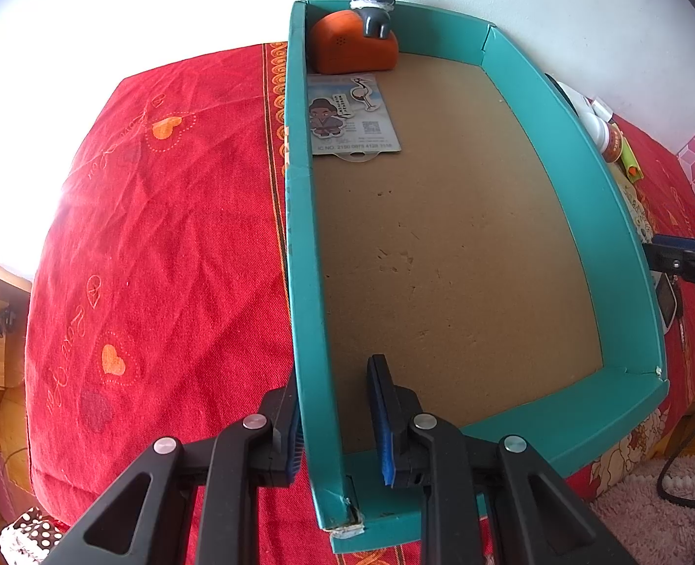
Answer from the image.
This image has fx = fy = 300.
**The printed card located at (x=354, y=114) is how far from the camera? Round it.**
0.18 m

**The teal box located at (x=572, y=153) is how far from the camera? Round it.**
0.15 m

**The spot at pixel (x=415, y=224) is how far from the camera? Round it.**
0.15 m

**The spot at pixel (x=142, y=92) is how far from the camera? Round it.**
0.19 m

**The spot at pixel (x=573, y=233) is how far from the camera? Round it.**
0.17 m

**The spot at pixel (x=414, y=224) is how far from the camera? Round it.**
0.15 m

